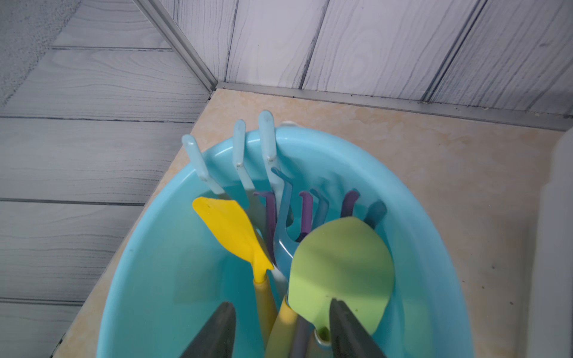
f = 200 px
far object the spot at (151, 190) vs the spot at (470, 152):
The spot at (151, 190).
the spot at (129, 202) z-depth:
46 centimetres.
the spot at (152, 228) distance from lens:
16 centimetres.
depth to the spot at (453, 72):
27 centimetres.
the spot at (233, 150) camera range:
15 centimetres.
depth reading for the spot at (457, 38):
24 centimetres.
the spot at (152, 228) → the spot at (470, 152) length:
37 centimetres.
